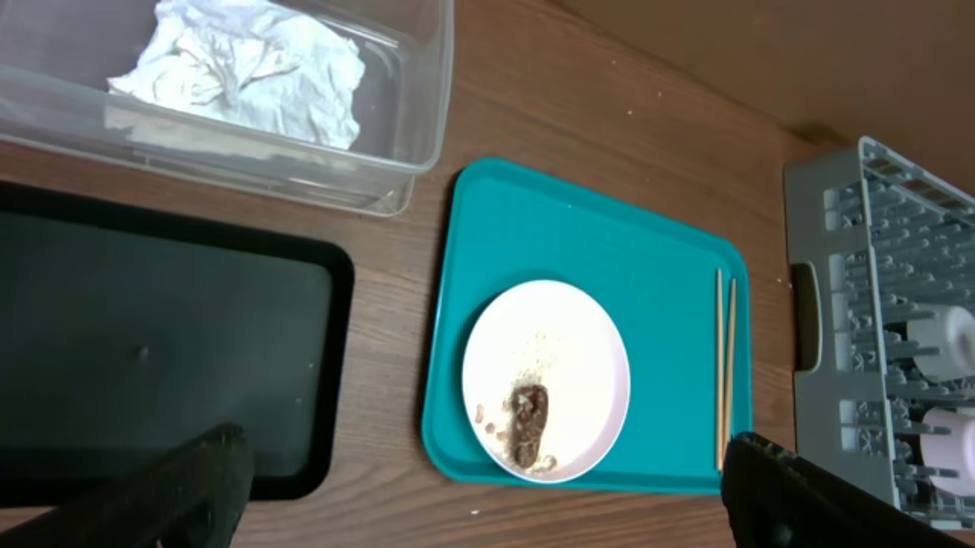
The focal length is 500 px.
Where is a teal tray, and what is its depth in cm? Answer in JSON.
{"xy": [537, 229], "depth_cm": 51.3}
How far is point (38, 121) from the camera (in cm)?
33.2
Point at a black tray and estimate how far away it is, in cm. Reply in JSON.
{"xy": [174, 314], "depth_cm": 35.6}
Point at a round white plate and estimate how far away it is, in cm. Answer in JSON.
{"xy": [543, 332], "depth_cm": 48.3}
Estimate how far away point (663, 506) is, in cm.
52.1
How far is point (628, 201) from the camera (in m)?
0.582
